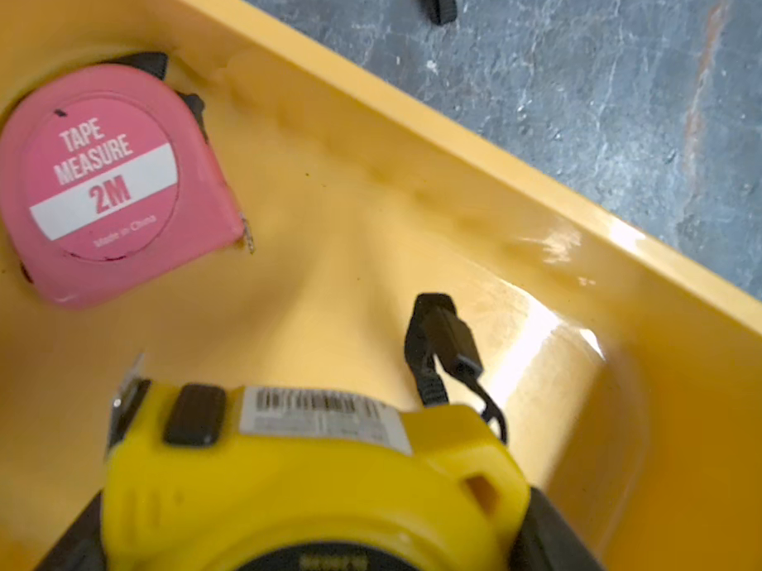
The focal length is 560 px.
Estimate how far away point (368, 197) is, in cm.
17.2
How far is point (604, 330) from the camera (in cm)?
17.4
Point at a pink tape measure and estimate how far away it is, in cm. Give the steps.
Pixel: (114, 197)
Edge pixels: (64, 76), (153, 277)
Size in the image = √((153 − 64)² + (277 − 76)²) = 220 px
Physical size ≈ 5.6 cm
Depth = focal length × physical size / size in the image = 560 × 5.6 / 220 = 14.3 cm
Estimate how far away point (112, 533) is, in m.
0.073
